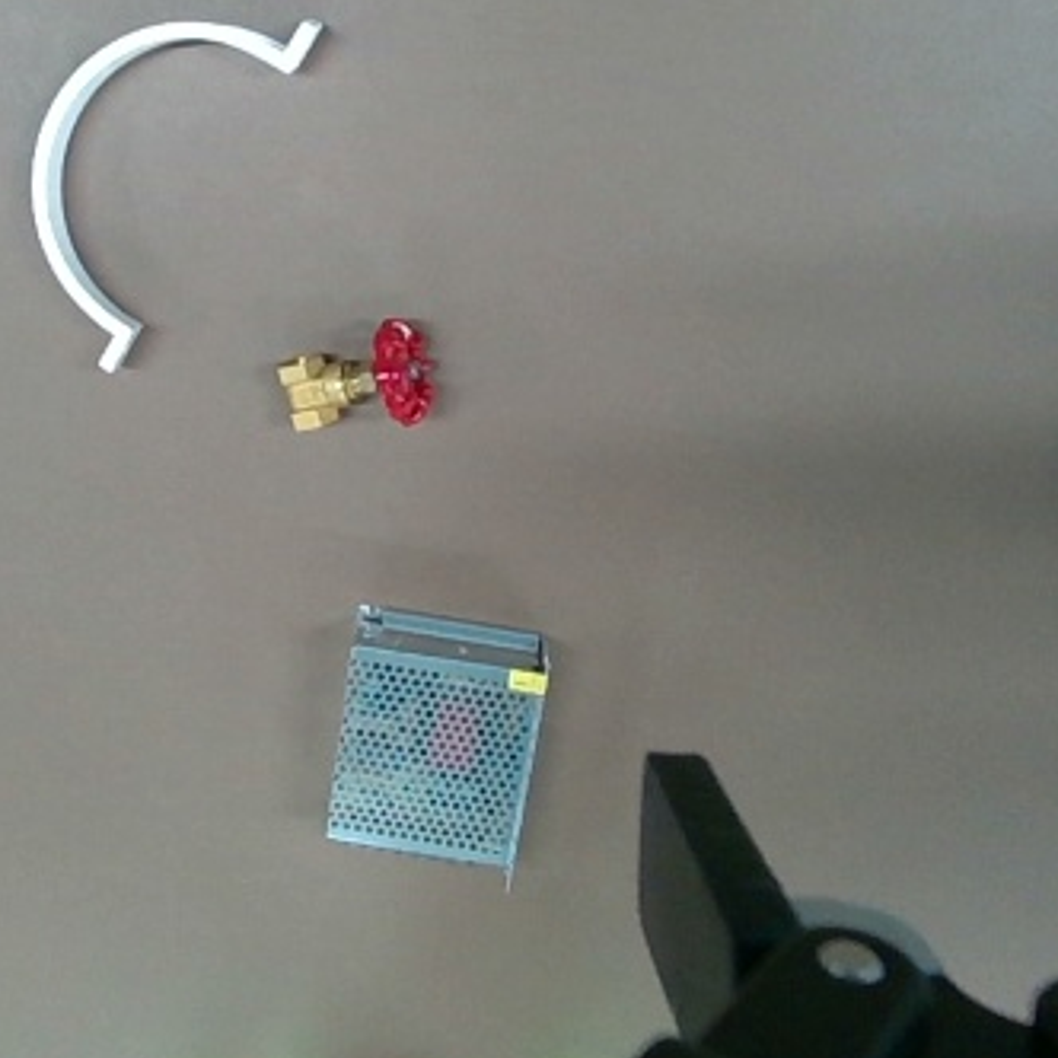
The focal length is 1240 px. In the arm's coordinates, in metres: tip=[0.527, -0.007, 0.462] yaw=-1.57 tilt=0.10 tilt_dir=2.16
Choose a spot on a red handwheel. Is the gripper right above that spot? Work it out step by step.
Red handwheel: pixel (403, 371)
Going straight down, the gripper lands at: (404, 357)
Offset right in the image: about -0.001 m
Offset up in the image: about -0.007 m
Image right, in the arm's axes = (cos(yaw), sin(yaw)) = (cos(-1.57), sin(-1.57)) = (0.001, -1.000)
Image up, in the arm's axes = (-sin(yaw), cos(yaw)) = (1.000, 0.001)
Move = offset right * image right + offset up * image up = -0.001 * (0.001, -1.000) + (-0.007) * (1.000, 0.001) = (-0.007, 0.001) m
Target = tip + move = (0.527, -0.007) + (-0.007, 0.001) = (0.520, -0.006) m
Length of the move = sqrt((-0.007)^2 + 0.001^2) = 0.007 m
Lined up (within 0.02 m)? 0.007 < 0.02, so yes
